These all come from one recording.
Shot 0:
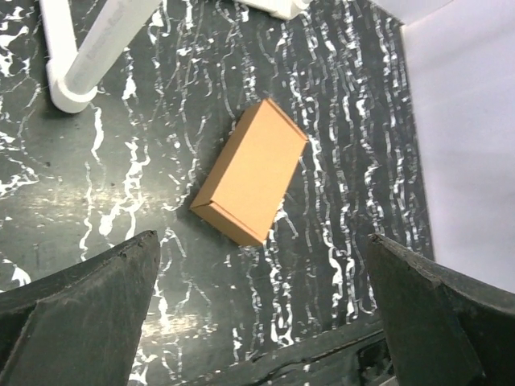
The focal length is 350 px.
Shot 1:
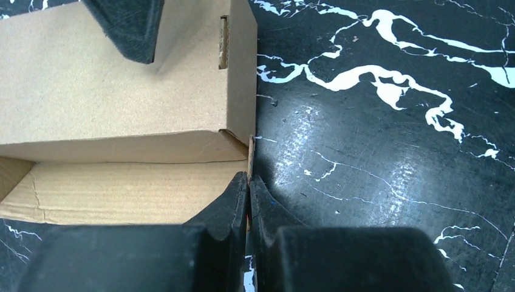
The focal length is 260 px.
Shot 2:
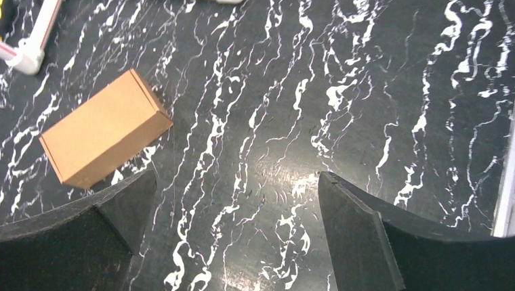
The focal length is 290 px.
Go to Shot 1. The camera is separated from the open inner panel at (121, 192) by 7.1 inches.
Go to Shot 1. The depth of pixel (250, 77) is 6.4 inches.
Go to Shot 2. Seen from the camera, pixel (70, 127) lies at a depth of 17.4 inches.
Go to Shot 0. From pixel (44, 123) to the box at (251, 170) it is 9.1 inches.
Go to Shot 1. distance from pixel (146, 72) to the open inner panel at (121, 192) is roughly 3.5 inches
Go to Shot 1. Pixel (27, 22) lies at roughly 6.7 inches from the camera.
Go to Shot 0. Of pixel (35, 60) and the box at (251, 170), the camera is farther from the box at (251, 170).
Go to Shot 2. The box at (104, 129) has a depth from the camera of 17.1 inches.
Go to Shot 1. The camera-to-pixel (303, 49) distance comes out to 7.0 inches.
